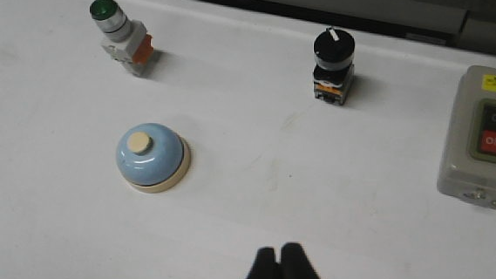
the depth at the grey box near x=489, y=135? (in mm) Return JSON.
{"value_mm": 322}
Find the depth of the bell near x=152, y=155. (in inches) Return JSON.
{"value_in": 15}
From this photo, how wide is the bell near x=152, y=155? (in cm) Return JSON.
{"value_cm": 6}
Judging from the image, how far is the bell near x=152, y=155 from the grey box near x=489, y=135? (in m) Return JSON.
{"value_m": 0.27}
